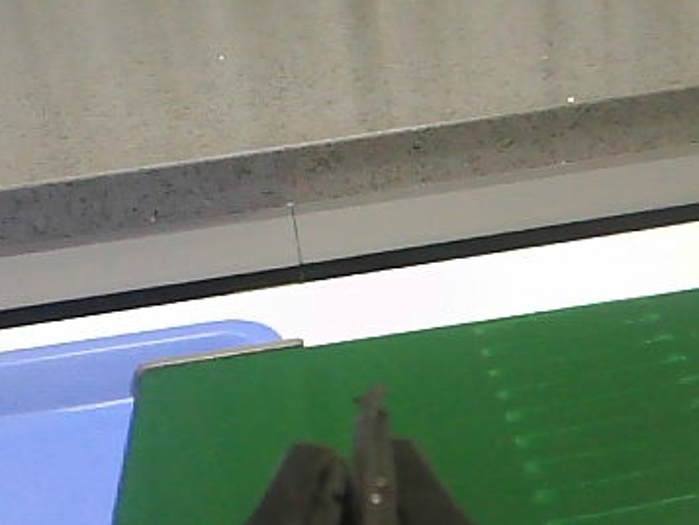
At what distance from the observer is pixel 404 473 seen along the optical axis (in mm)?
103

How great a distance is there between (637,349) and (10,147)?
0.421 meters

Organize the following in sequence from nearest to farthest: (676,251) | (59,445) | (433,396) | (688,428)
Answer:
(688,428), (433,396), (59,445), (676,251)

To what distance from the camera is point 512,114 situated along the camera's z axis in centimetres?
58.5

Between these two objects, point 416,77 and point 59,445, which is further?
point 416,77

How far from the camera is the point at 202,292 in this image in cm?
62.9

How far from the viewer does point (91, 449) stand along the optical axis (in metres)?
0.496

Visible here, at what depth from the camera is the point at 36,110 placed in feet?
2.248

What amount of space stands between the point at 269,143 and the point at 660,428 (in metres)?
0.306

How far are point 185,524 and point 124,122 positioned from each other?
0.359m

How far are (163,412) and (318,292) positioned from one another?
0.213 metres

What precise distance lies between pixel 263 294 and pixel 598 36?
0.304m

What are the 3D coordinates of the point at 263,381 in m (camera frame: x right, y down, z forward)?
(-0.038, 0.052, 0.423)

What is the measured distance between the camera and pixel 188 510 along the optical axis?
0.360m

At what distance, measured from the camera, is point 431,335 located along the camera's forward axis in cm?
43.6

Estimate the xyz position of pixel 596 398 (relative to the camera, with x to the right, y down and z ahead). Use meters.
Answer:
(0.099, 0.054, 0.383)

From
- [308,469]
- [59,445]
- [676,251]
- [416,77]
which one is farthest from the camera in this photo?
[416,77]

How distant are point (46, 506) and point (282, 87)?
1.088 feet

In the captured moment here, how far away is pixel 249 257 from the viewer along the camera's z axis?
62.0cm

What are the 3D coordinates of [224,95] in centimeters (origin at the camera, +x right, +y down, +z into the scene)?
(-8.7, -11.6, 66.8)

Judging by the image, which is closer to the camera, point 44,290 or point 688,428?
point 688,428

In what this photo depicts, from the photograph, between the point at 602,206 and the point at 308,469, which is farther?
the point at 602,206

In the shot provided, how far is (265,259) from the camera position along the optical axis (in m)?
0.622
